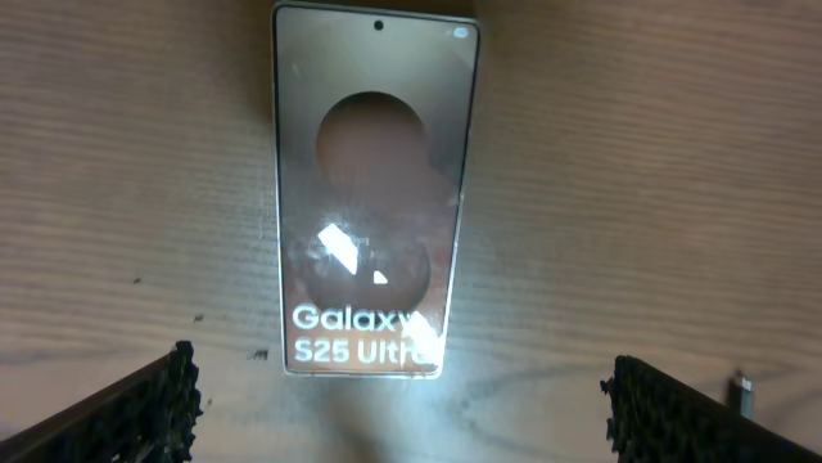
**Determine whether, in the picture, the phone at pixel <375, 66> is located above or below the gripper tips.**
above

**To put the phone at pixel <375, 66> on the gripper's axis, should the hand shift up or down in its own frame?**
up

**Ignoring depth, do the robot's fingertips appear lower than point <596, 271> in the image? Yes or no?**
yes

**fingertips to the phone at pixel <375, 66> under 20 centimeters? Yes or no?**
yes

